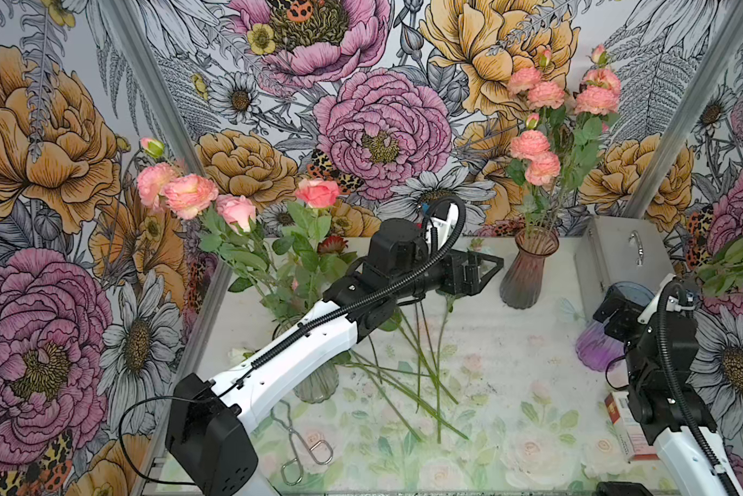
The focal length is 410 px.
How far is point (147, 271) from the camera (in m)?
0.901
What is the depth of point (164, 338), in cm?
95.7
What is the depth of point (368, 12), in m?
0.820
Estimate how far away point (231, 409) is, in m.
0.434
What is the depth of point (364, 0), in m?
0.801
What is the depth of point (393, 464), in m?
0.834
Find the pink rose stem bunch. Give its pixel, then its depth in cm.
(226, 222), 66.5 cm
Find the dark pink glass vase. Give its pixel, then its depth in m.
(518, 286), 1.026 m
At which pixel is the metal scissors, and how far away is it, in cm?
(291, 474), 82.5 cm
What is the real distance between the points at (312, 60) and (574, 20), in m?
0.544
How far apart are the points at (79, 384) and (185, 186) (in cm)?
40.3
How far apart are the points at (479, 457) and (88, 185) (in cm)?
89.5
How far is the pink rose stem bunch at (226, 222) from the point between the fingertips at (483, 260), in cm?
43.1
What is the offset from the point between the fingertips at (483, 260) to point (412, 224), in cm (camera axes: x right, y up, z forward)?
-12.5, 4.5, -13.2
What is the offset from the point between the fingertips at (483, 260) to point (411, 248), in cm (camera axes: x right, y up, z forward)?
-12.6, 1.1, -14.5
